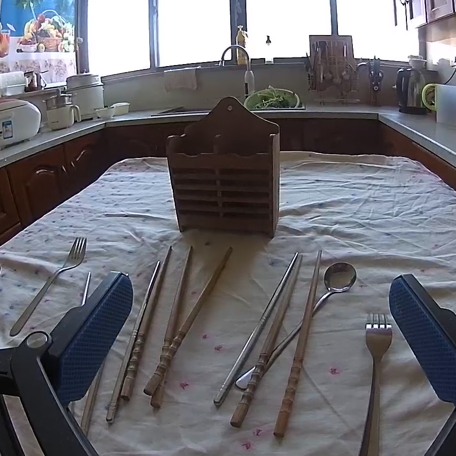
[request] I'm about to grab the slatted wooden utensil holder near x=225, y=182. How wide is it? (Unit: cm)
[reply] 15.0 cm.
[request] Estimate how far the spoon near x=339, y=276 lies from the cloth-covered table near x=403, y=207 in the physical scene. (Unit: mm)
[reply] 224 mm.
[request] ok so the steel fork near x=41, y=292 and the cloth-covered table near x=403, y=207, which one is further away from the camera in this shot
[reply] The cloth-covered table.
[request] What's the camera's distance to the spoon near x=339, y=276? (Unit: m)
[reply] 0.316 m.
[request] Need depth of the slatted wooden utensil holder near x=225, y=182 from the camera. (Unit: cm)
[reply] 40.7 cm.
